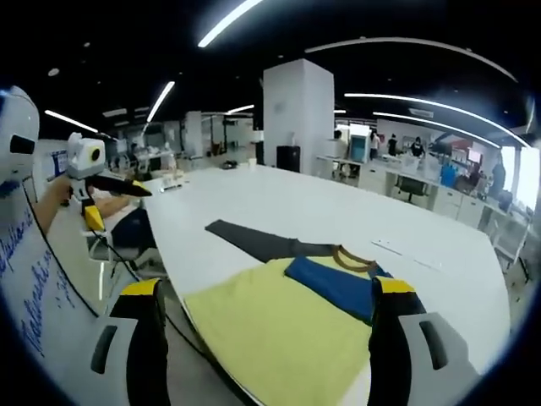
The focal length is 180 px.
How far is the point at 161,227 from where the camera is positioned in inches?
24.92

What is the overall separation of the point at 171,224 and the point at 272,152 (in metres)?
3.007

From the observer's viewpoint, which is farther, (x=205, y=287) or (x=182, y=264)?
(x=182, y=264)

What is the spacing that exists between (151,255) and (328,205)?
1.588m

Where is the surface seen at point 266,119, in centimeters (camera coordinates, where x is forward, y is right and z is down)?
(329.5, -1.4, -166.3)

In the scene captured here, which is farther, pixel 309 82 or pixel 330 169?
pixel 330 169

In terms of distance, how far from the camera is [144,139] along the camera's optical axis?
5.087 metres

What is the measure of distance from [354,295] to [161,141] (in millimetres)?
6919

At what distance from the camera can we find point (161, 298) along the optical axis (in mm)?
83

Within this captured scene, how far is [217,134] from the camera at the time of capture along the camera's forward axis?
6277 mm

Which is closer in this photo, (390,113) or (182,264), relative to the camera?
(182,264)

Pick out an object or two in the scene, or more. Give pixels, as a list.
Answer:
- chair [106,246]

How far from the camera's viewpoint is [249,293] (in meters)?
0.363

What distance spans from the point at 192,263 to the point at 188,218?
1.007 ft

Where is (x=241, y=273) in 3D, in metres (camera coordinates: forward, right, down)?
(0.423, -0.066, 0.178)

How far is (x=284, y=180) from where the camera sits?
1.257m

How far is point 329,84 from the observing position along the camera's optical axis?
2.847m

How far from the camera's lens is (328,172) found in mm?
3429
